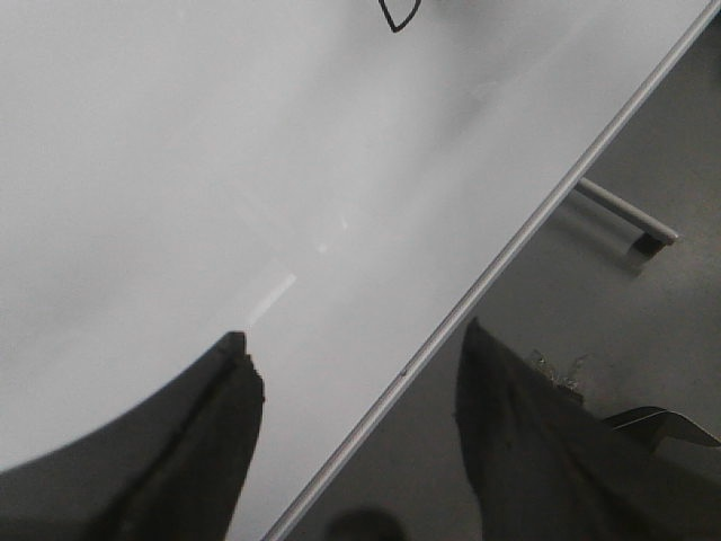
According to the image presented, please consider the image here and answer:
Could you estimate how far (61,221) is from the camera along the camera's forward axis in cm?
27.1

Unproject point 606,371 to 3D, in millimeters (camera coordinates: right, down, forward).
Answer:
(493, 253, 1119)

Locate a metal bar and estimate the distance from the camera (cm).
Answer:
(626, 214), 117.9 cm

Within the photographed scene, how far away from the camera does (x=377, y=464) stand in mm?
1080

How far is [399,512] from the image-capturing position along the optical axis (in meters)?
1.04

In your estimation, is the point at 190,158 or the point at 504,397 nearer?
the point at 504,397

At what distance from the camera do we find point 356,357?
0.42 meters

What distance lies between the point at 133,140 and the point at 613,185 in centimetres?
123.6

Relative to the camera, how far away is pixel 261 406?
123mm

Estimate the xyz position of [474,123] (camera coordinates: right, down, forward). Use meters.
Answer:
(0.087, -0.093, 0.424)

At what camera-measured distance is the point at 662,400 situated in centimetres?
108.7

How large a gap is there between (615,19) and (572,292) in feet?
2.61

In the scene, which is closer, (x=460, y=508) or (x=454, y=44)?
(x=454, y=44)

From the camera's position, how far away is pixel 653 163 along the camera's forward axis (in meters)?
1.31

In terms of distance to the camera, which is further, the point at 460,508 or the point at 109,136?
the point at 460,508

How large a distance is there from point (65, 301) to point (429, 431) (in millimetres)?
928

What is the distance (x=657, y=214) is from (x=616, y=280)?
193 mm

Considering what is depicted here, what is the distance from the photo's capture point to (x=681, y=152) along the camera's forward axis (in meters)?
1.32
